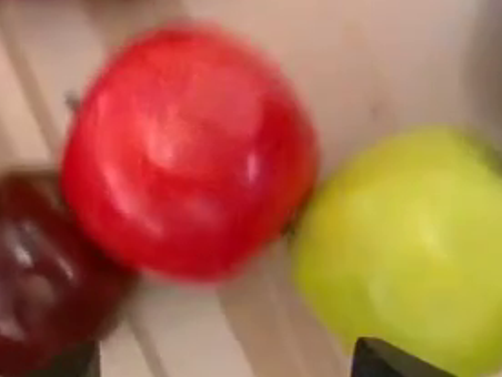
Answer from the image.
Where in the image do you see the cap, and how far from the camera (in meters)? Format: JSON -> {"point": null, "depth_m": null}
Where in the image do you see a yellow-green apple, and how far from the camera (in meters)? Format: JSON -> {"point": [431, 250], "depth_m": 0.157}
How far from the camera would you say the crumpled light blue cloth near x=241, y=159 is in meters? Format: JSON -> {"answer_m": null}
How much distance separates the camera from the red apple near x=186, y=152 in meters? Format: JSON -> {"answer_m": 0.166}
